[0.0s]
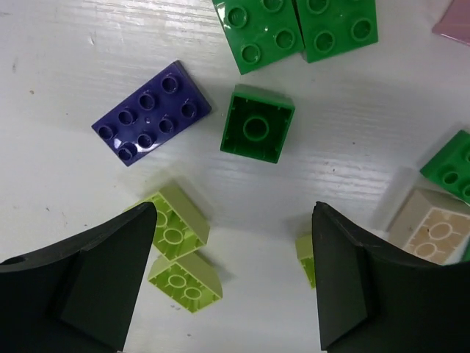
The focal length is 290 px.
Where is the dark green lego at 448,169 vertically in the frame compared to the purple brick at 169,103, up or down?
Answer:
down
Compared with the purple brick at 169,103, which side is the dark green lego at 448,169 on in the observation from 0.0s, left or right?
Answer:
right
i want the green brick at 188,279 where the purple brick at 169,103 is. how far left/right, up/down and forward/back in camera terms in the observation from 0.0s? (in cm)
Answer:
0.2 left, 11.3 up, 5.1 back
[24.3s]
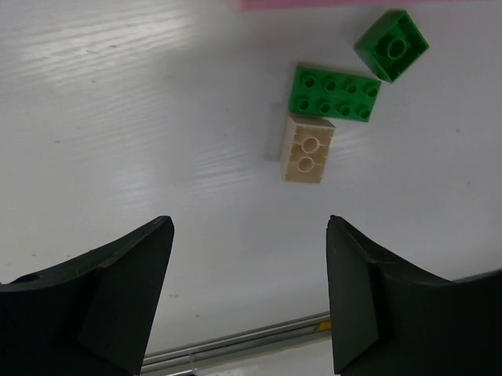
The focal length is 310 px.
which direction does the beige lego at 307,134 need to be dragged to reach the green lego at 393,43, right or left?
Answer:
right
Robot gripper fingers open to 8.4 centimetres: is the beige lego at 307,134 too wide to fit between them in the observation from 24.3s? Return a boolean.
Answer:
False
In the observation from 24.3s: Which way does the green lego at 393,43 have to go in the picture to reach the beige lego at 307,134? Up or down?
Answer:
down
